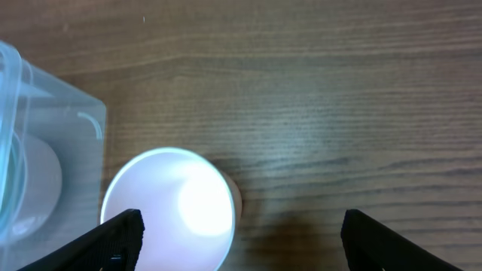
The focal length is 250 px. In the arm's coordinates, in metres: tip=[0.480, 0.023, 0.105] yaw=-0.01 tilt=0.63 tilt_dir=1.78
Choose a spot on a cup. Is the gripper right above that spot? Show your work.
Cup: at (169, 184)
Where the gripper would land: (260, 200)
Error right in the image ≈ -0.068 m
Error up in the image ≈ 0.013 m
Image right, in the arm's axes = (cos(yaw), sin(yaw)) = (cos(-0.01), sin(-0.01)) = (1.000, -0.010)
Image up, in the arm's axes = (-sin(yaw), cos(yaw)) = (0.010, 1.000)
Move = error right · image right + error up · image up = -0.068 · (1.000, -0.010) + 0.013 · (0.010, 1.000) = (-0.068, 0.014) m
Target = tip + move = (0.480, 0.023) + (-0.068, 0.014) = (0.412, 0.037) m
Distance to move = √((-0.068)² + 0.014²) = 0.069 m
Lined up (within 0.02 m)? 0.069 ≥ 0.02, so no
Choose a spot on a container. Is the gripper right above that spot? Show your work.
Container: at (53, 117)
Where the gripper would land: (260, 200)
Error right in the image ≈ -0.142 m
Error up in the image ≈ 0.061 m
Image right, in the arm's axes = (cos(yaw), sin(yaw)) = (cos(-0.01), sin(-0.01)) = (1.000, -0.010)
Image up, in the arm's axes = (-sin(yaw), cos(yaw)) = (0.010, 1.000)
Move = error right · image right + error up · image up = -0.142 · (1.000, -0.010) + 0.061 · (0.010, 1.000) = (-0.141, 0.062) m
Target = tip + move = (0.480, 0.023) + (-0.141, 0.062) = (0.339, 0.085) m
Distance to move = √((-0.141)² + 0.062²) = 0.154 m
Lined up (within 0.02 m)? 0.154 ≥ 0.02, so no
